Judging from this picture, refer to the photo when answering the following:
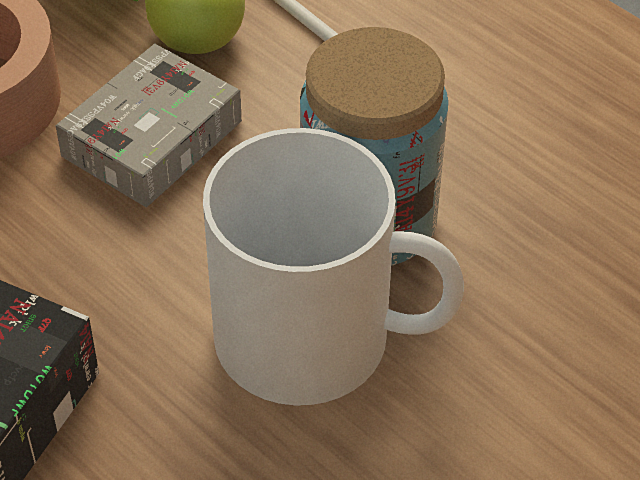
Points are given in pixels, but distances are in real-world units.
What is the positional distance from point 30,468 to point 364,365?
0.562 ft

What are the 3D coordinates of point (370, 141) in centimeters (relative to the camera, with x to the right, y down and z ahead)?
(2.5, -4.8, 75.2)

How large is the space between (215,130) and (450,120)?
0.454 ft

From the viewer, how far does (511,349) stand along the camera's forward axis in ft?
2.603

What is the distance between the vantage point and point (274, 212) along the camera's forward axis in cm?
78.6

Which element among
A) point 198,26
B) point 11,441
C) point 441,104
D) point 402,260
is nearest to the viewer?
point 11,441

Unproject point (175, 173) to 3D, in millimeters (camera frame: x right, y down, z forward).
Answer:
(-81, -37, 862)

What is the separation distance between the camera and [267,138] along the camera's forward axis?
0.743 metres

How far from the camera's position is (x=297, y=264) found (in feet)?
2.696

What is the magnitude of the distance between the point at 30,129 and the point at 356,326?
0.256 m

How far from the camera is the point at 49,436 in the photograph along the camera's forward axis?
2.464 feet

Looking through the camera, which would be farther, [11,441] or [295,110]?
[295,110]

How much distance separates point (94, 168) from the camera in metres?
0.863

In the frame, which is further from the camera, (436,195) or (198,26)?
(198,26)

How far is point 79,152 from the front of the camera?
0.862 m

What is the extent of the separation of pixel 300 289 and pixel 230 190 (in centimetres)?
7.8

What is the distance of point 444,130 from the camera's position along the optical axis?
2.548ft

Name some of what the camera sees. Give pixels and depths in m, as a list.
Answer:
- mug (309, 223): 0.796 m
